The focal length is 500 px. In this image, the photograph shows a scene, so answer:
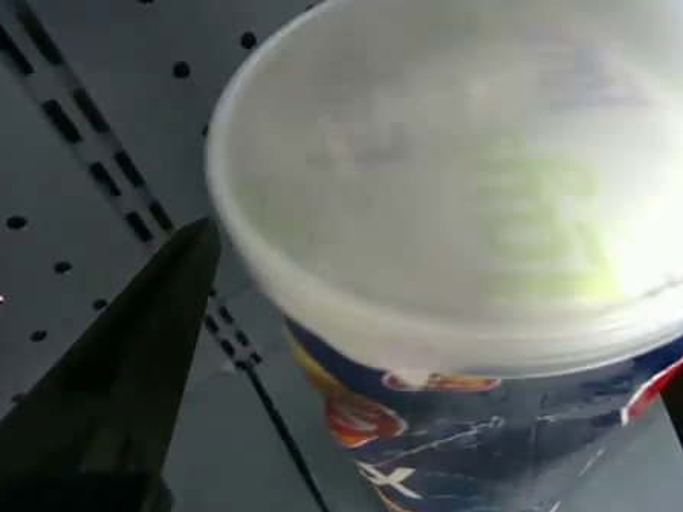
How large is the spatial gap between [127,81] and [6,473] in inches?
5.69

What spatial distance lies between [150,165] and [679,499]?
10.00 inches

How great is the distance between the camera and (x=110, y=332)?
0.088 metres

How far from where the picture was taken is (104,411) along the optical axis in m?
0.075

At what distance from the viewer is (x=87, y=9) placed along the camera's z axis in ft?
0.525

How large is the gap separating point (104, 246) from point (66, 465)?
0.157 meters

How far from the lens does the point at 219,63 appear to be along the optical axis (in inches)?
7.48

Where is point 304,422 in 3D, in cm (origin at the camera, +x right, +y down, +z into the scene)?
(-1.8, 8.3, 25.2)

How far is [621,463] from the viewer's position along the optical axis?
0.701ft

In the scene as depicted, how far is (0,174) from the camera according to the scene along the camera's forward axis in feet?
0.573

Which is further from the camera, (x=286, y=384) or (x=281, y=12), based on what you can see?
(x=286, y=384)

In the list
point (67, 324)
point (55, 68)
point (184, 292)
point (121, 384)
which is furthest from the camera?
point (67, 324)

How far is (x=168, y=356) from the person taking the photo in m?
0.097

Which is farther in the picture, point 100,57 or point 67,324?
point 67,324

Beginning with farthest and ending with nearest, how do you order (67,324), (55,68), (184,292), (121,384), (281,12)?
(67,324) > (281,12) > (55,68) > (184,292) > (121,384)

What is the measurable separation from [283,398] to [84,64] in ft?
0.564

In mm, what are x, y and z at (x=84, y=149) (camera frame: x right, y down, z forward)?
(-90, -37, 184)

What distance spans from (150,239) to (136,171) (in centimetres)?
3.1

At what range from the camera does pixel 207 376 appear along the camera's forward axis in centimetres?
27.0

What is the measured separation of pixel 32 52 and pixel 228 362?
16.5 cm

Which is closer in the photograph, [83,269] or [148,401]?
[148,401]

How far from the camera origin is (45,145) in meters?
0.177

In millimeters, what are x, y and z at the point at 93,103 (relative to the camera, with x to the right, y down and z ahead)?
(-83, -51, 177)
